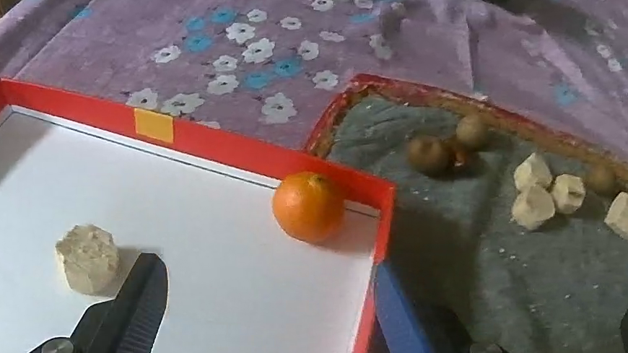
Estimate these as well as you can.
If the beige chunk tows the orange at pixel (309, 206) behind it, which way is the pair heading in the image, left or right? left
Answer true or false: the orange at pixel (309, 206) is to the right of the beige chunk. true
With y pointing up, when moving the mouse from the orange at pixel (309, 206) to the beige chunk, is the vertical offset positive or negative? negative
